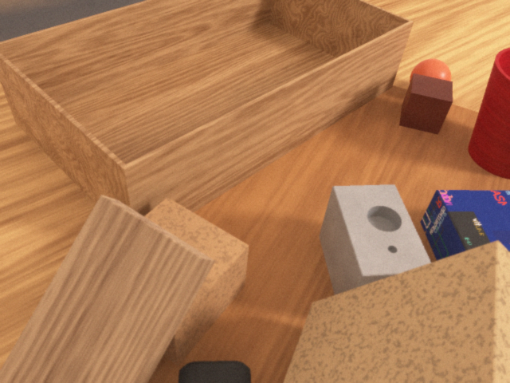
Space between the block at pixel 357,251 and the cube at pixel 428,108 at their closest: 6.0 inches
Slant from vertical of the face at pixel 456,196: 90°
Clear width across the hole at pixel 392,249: 0.2 inches
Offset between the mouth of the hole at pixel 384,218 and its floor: 0.4 inches
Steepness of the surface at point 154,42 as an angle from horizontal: 90°
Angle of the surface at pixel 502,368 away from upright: 55°
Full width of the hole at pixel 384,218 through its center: 0.9 inches
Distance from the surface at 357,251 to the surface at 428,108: 8.9 inches
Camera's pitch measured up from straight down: 45°
